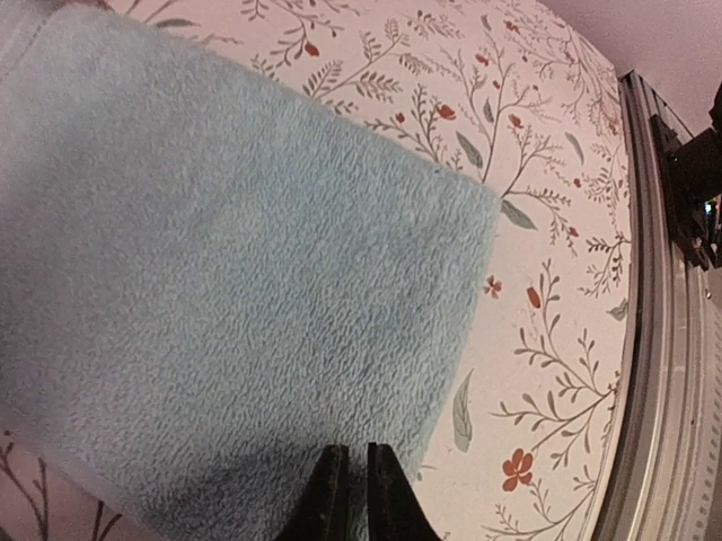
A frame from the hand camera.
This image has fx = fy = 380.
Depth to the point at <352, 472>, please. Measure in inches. 4.1 inches
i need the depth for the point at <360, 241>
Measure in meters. 0.139 meters
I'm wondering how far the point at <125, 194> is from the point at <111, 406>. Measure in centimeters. 7.1 centimeters
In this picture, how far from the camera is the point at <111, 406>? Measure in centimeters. 9.2 centimeters
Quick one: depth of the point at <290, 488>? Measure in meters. 0.100 meters
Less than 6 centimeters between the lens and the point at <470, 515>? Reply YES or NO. NO
